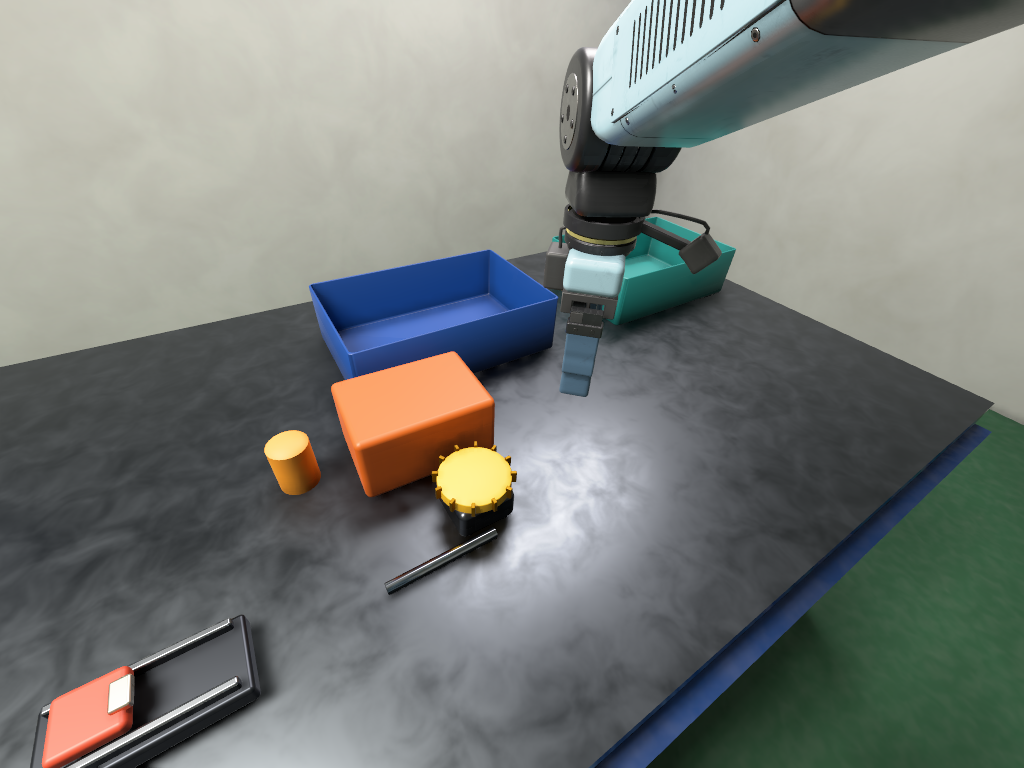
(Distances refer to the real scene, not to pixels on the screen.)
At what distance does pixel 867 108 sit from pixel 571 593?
3059mm

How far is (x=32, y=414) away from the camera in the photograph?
2.555 ft

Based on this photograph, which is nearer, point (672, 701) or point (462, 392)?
point (672, 701)

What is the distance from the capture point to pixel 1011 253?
2.044 meters

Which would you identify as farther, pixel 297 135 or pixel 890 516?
pixel 297 135

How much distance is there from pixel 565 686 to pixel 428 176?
2.704 metres

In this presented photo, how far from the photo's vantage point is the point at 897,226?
236.3cm

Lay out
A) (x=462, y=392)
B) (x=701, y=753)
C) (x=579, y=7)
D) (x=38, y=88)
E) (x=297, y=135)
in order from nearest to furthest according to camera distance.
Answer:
(x=462, y=392), (x=701, y=753), (x=38, y=88), (x=297, y=135), (x=579, y=7)

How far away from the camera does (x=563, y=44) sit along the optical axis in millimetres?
2608

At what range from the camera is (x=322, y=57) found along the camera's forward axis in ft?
6.711

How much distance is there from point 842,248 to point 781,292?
44.1cm

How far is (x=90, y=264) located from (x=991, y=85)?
414.7 cm

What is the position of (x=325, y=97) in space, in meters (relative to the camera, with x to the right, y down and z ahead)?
(-0.912, -1.401, 2.135)

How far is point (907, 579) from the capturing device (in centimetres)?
151.5

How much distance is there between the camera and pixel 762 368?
0.989 metres

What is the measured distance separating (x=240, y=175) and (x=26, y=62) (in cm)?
71.6

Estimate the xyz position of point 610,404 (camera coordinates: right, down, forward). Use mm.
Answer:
(196, 41, 868)

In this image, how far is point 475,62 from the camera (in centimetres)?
240.6

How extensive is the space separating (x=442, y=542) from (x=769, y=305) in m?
1.120

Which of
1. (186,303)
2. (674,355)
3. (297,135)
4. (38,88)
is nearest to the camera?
(674,355)

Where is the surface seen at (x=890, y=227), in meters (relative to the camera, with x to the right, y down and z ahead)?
(2.071, -0.856, 2.390)

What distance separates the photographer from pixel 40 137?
5.645 feet

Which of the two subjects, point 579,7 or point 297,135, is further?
point 579,7
